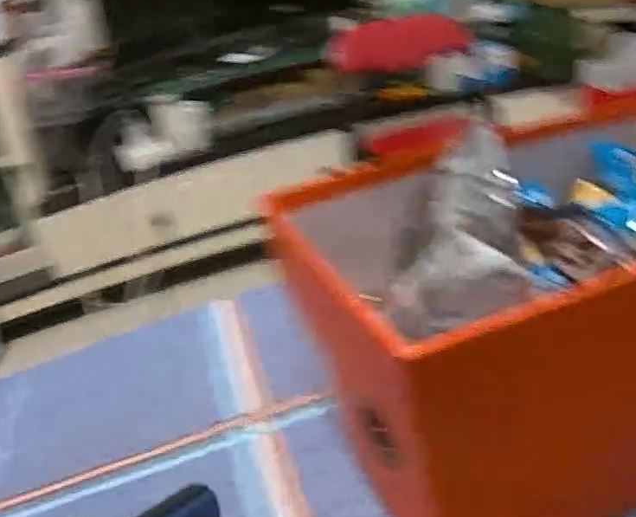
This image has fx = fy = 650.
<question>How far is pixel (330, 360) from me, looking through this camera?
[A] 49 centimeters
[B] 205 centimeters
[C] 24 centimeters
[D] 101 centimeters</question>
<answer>C</answer>
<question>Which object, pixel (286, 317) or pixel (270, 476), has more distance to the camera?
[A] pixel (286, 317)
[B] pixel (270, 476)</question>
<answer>A</answer>
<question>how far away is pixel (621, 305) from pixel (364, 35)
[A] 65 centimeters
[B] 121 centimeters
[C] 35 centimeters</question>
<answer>B</answer>
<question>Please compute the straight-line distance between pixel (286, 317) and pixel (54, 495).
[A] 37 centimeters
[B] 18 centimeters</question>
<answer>B</answer>
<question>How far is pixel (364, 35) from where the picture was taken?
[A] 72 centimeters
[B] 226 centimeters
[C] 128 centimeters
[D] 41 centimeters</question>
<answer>C</answer>
